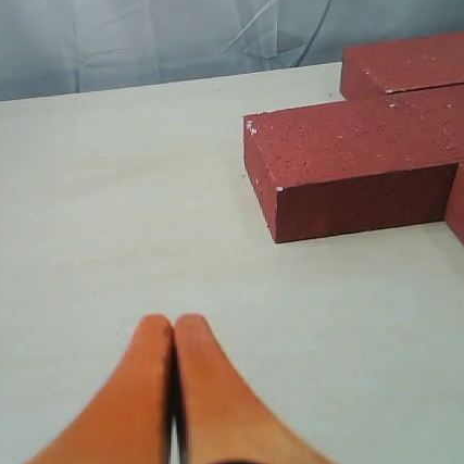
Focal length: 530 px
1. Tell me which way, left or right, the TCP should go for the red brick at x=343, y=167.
Looks like right.
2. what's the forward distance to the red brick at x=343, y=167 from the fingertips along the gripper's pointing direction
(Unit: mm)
274 millimetres more.
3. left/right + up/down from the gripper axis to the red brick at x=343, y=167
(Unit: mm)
It's 126 millimetres right and 32 millimetres down in the gripper's frame.
